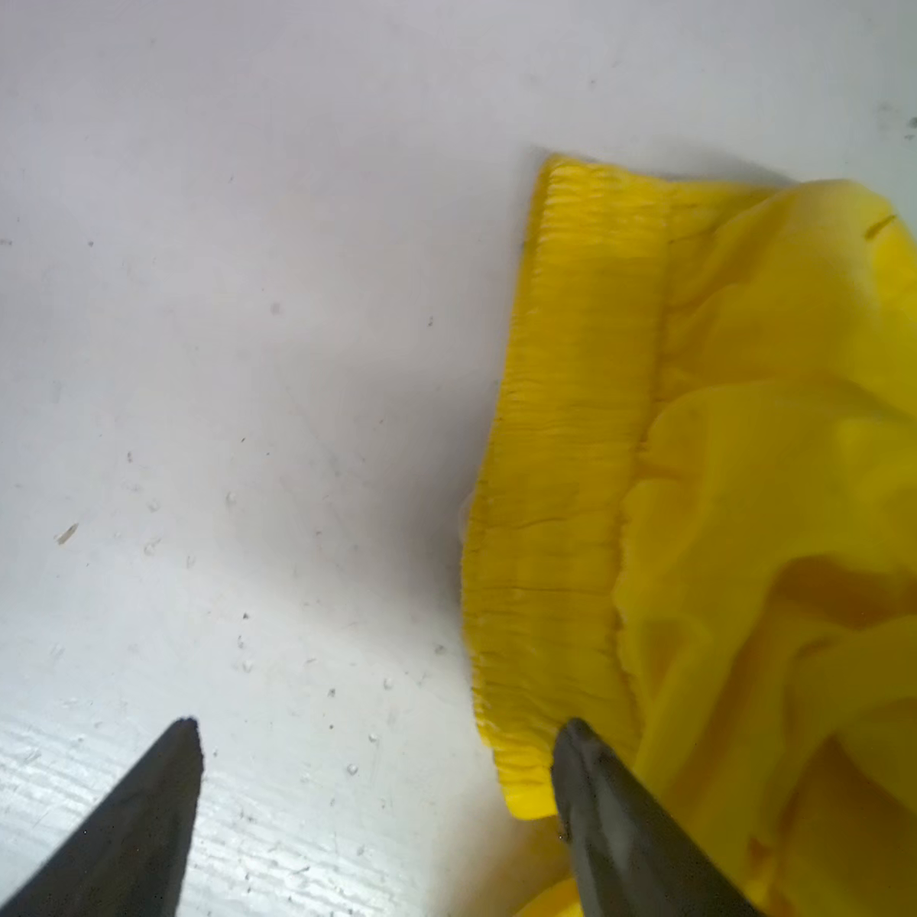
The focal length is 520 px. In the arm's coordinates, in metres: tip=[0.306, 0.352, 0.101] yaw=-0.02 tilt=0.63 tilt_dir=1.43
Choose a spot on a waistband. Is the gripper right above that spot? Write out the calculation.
Waistband: pixel (564, 476)
Going straight down, the gripper lands at: (353, 643)
Offset right in the picture ≈ 0.072 m
Offset up in the picture ≈ 0.054 m
Picture right, in the arm's axes = (cos(yaw), sin(yaw)) = (cos(-0.02), sin(-0.02)) = (1.000, -0.020)
Picture up, in the arm's axes = (-sin(yaw), cos(yaw)) = (0.020, 1.000)
Move = offset right · picture right + offset up · picture up = 0.072 · (1.000, -0.020) + 0.054 · (0.020, 1.000) = (0.073, 0.053) m
Goal = tip + move = (0.306, 0.352) + (0.073, 0.053) = (0.379, 0.405) m
Distance to move = √(0.073² + 0.053²) = 0.090 m
Lined up (within 0.02 m)? 0.090 ≥ 0.02, so no
